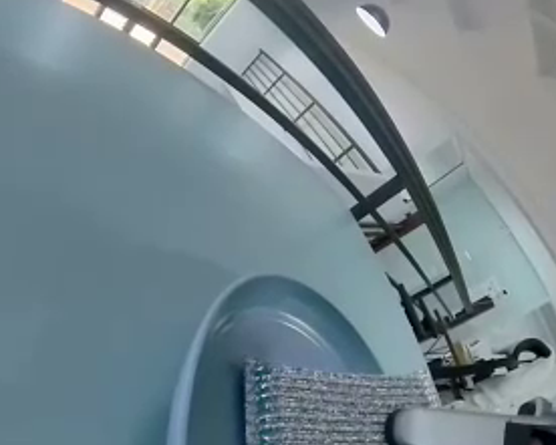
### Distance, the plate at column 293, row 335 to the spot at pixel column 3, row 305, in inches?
Around 7.0 inches.

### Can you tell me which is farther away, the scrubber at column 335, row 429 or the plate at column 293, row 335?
The plate.

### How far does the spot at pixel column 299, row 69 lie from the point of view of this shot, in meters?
Around 6.324 meters.

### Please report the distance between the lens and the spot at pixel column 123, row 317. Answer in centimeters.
Around 12.4 centimeters.

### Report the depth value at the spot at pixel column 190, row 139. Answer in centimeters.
Around 34.6 centimeters.

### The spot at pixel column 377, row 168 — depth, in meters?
Around 5.281 meters.

